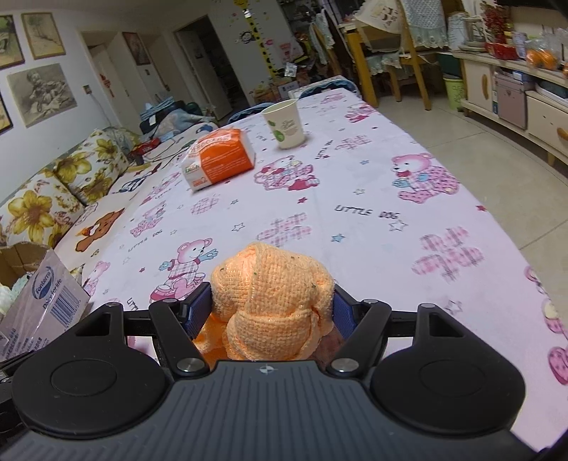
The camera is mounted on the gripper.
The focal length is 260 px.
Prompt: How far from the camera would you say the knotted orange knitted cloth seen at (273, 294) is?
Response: 11.4 cm

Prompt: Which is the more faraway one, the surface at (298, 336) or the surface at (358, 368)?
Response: The surface at (298, 336)

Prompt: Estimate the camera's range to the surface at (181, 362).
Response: 6.1 cm

